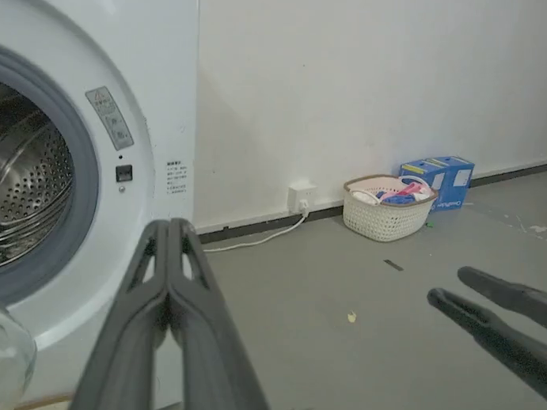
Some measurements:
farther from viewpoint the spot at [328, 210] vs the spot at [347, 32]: The spot at [328, 210].
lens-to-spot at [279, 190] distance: 5 ft.
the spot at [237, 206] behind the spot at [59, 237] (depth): 3 ft.
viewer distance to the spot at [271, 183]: 4 ft.
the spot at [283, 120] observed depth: 4 ft.
